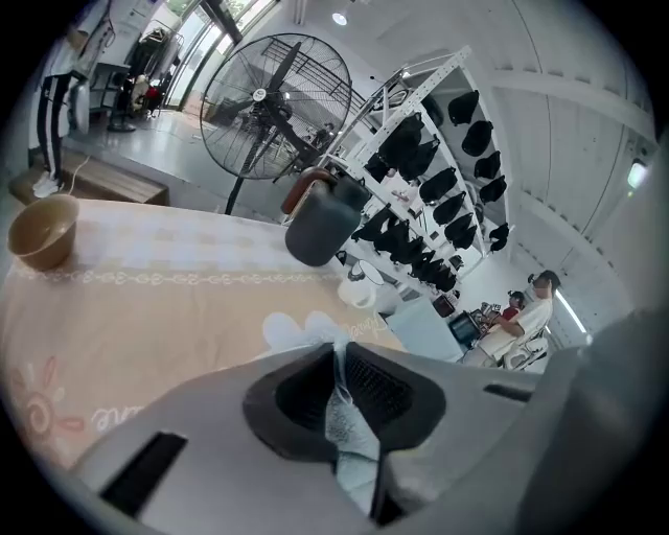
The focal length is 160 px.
Prompt: Report the depth value at the point at 205,336.
(a) 3 inches
(b) 6 inches
Response: b

Prompt: Tell me which of the point at 239,246 and the point at 246,341 is more distant from the lens.
(a) the point at 246,341
(b) the point at 239,246
Response: b

Prompt: Distance of the point at 433,297 from the lens?
(a) 62 inches
(b) 22 inches
(c) 44 inches
(d) 31 inches
Response: a

Prompt: Let me check the distance from the point at 197,284 to the point at 239,246.
(a) 22 inches
(b) 5 inches
(c) 10 inches
Response: b

Prompt: At what distance from the camera does the point at 238,346 appear?
(a) 6 inches
(b) 19 inches
(c) 11 inches
Response: a

Prompt: Based on this photo, what's the distance between the point at 205,336 and the point at 433,297?
(a) 129 inches
(b) 75 inches
Response: b

Prompt: Say the depth of the point at 360,173.
(a) 12 inches
(b) 26 inches
(c) 39 inches
(d) 18 inches
Response: b

